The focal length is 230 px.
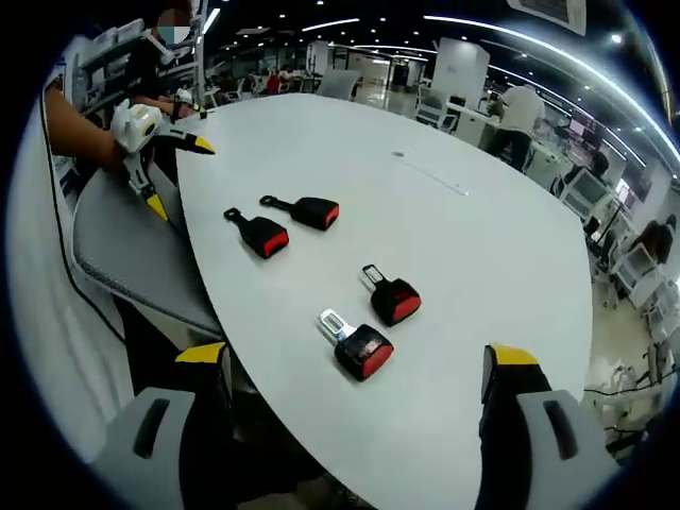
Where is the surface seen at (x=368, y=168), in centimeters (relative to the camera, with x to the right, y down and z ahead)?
(5.5, -22.0, 53.3)

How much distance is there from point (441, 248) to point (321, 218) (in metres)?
0.202

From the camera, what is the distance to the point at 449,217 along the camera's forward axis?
1.377 ft

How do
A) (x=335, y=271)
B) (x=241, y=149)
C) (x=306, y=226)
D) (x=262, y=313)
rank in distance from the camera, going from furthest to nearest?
(x=241, y=149) > (x=306, y=226) > (x=335, y=271) > (x=262, y=313)

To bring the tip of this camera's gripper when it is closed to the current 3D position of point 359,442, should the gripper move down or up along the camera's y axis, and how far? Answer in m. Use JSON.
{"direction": "down", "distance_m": 0.112}

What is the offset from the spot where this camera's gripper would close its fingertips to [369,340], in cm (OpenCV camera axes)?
(1.9, 2.2, 8.9)

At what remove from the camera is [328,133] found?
73.7cm

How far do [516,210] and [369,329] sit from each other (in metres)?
0.577

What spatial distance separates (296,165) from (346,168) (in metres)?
0.124

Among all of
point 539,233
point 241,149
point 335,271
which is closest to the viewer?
point 335,271

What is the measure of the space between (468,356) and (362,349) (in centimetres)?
13.5

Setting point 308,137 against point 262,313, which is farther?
point 308,137

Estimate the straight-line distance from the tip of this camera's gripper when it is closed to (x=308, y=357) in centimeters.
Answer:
11.0

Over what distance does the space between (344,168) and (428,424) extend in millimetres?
527

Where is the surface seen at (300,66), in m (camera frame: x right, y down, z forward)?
(-0.939, -3.881, 3.330)

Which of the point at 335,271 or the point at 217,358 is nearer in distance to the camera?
the point at 217,358

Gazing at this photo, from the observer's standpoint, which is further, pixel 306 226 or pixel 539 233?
pixel 539 233

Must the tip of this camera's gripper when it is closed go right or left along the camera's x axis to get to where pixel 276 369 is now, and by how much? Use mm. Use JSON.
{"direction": "left", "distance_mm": 75}

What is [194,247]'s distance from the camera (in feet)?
1.002

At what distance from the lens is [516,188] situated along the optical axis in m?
0.630

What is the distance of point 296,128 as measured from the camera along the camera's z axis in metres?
0.771

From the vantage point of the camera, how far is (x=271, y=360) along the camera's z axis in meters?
0.209

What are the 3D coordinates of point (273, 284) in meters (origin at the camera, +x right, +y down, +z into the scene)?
(-0.092, 0.035, 0.277)

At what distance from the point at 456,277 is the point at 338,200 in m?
0.251

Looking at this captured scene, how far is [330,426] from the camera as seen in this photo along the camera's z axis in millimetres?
168

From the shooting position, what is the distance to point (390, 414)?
179mm

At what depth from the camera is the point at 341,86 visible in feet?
5.318
